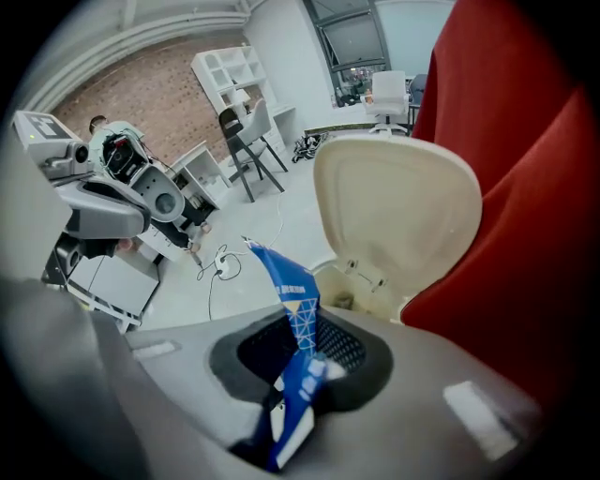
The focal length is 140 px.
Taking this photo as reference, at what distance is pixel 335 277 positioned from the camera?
0.312m

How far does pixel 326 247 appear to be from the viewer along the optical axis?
79.7 centimetres

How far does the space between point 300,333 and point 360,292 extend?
0.229 m

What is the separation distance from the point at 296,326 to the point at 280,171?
181.4 centimetres

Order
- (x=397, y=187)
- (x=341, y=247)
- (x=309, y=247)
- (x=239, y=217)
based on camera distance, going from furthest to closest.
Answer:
(x=239, y=217) → (x=309, y=247) → (x=341, y=247) → (x=397, y=187)

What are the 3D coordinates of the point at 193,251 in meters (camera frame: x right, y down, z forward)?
(-1.073, 0.159, 1.175)

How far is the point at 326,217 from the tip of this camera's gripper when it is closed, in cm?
14.1

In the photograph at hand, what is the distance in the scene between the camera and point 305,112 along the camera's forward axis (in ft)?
6.612

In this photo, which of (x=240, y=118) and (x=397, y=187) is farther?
(x=240, y=118)

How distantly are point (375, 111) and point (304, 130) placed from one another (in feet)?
4.683

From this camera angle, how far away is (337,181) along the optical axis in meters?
0.149

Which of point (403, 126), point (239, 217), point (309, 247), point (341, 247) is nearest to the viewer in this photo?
point (341, 247)

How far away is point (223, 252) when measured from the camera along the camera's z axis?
1.042 metres

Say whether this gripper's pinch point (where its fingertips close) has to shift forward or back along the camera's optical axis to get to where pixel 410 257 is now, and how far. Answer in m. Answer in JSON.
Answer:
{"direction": "forward", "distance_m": 0.026}

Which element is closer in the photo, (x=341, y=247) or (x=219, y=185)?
(x=341, y=247)

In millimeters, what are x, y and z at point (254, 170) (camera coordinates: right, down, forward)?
(-757, -1011, 2011)

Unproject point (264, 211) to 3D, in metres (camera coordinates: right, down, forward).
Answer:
(-0.344, -0.214, 1.224)

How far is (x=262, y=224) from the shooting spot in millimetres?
1114

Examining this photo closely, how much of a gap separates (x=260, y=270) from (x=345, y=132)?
237.0 centimetres

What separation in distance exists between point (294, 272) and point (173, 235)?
1.520 metres

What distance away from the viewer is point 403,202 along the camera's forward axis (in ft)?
0.335

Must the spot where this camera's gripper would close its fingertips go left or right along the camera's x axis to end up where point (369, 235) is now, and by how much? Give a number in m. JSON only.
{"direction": "right", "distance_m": 0.092}

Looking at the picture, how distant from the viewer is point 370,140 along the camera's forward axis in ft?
0.298

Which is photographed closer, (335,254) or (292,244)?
(335,254)

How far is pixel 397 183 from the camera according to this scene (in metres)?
0.096

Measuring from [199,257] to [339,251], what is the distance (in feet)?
4.484

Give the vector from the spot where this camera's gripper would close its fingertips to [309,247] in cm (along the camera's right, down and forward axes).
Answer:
(4.5, 1.6, 73.3)
